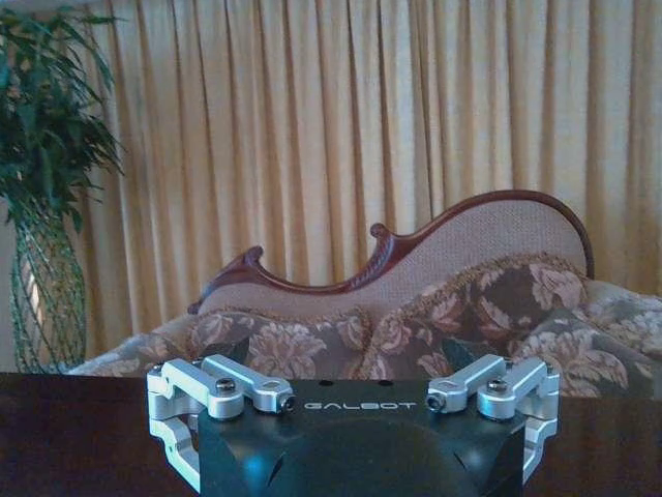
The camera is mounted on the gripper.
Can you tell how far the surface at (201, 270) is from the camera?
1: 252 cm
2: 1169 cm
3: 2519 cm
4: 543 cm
1
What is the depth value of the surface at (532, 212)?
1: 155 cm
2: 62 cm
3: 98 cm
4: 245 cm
1
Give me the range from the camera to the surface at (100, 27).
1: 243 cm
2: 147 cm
1
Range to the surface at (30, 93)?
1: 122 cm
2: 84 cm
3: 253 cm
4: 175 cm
4
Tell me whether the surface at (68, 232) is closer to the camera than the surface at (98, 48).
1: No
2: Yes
2
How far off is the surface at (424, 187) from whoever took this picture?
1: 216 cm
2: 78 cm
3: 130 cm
1
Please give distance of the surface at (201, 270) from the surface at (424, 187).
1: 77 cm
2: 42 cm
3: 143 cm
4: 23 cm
3
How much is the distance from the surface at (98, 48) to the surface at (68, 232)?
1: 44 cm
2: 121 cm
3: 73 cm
2
